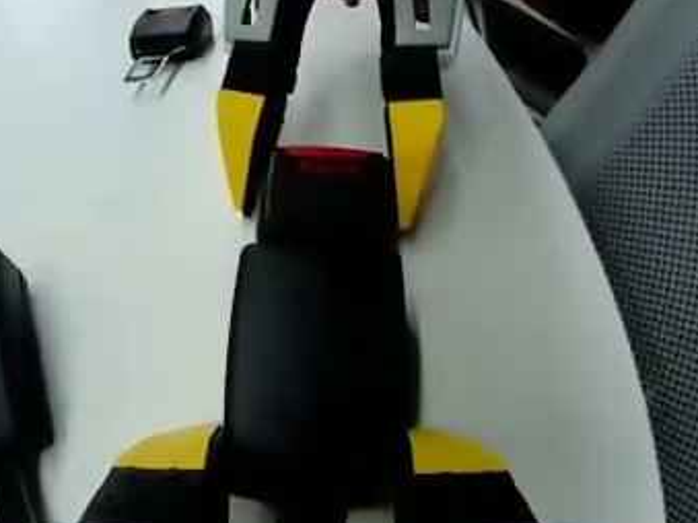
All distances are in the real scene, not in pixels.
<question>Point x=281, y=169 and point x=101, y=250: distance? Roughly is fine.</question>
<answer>8 centimeters</answer>
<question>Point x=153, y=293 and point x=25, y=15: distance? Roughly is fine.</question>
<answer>43 centimeters</answer>
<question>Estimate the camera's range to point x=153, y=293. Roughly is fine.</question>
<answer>15 centimeters</answer>
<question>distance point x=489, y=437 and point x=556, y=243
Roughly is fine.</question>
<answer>9 centimeters</answer>
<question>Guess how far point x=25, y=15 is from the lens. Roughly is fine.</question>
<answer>32 centimeters</answer>
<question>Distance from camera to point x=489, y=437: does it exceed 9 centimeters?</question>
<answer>yes</answer>
